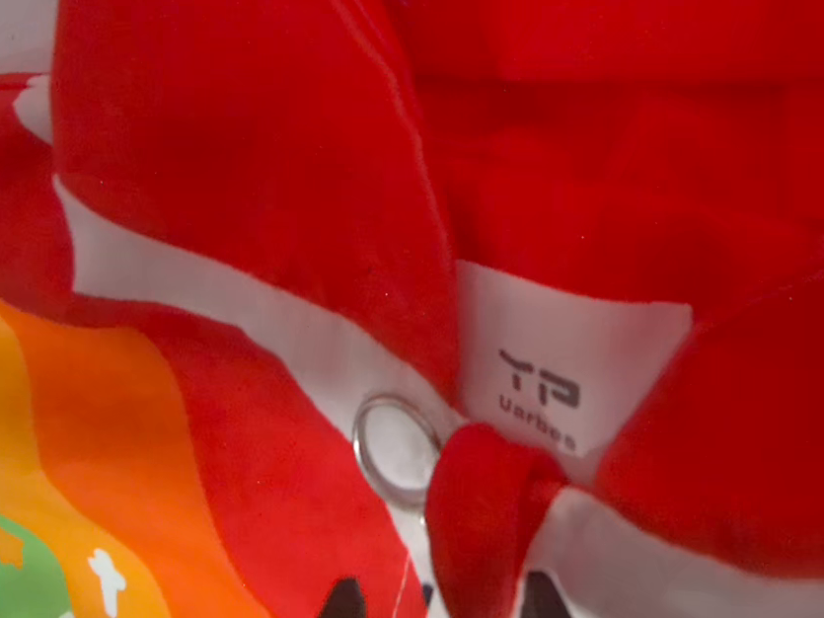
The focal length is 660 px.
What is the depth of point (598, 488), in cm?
11.4
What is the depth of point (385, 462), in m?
0.13
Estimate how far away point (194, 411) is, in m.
0.16
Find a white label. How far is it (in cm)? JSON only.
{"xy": [600, 372], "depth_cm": 11.4}
